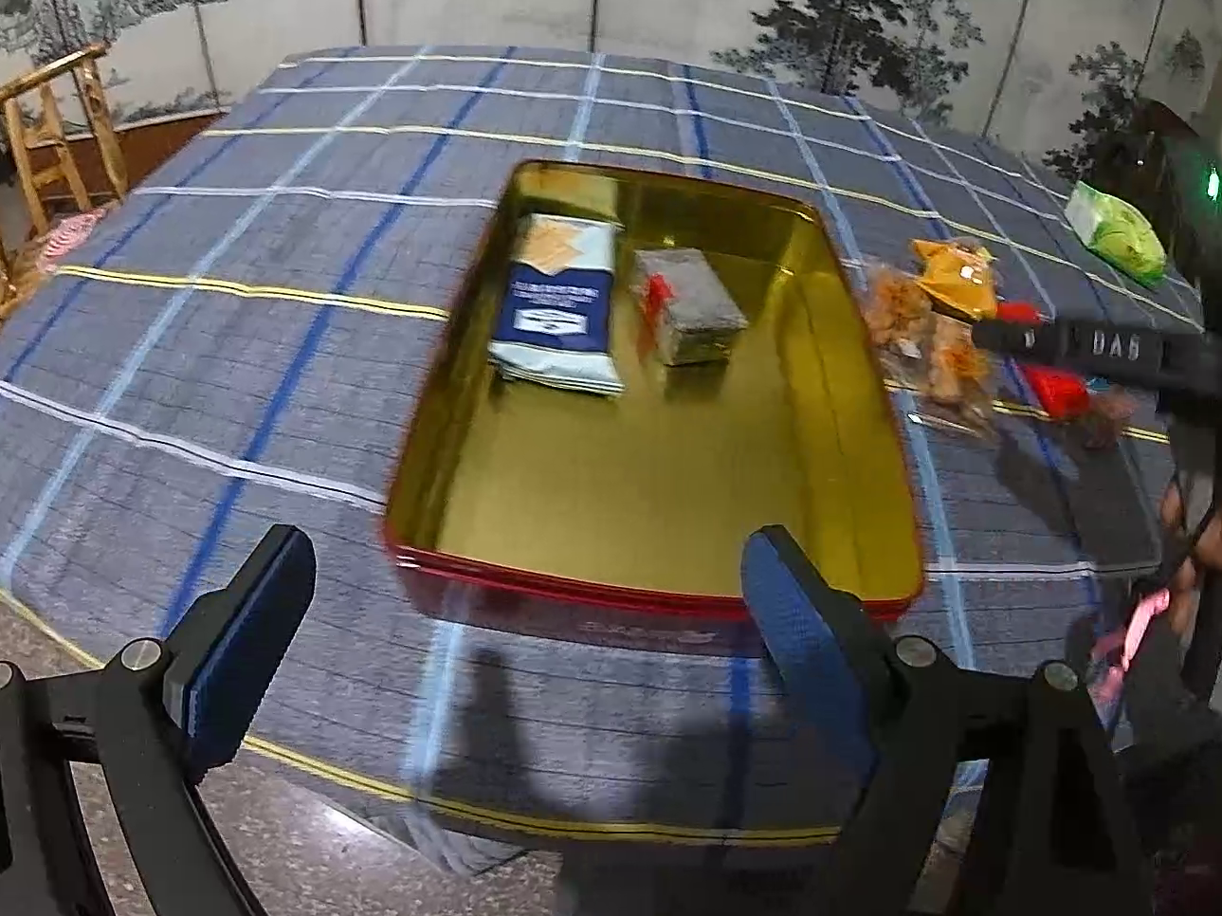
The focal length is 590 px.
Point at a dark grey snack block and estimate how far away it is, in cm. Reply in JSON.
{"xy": [689, 303], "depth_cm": 26.4}
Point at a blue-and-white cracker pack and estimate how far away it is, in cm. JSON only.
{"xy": [556, 316], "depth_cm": 26.9}
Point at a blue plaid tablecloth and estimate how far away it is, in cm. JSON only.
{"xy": [229, 334], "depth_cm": 28.2}
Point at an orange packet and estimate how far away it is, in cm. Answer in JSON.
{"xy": [956, 277], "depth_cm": 29.8}
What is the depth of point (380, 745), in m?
0.157
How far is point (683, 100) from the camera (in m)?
0.525
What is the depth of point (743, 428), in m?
0.249
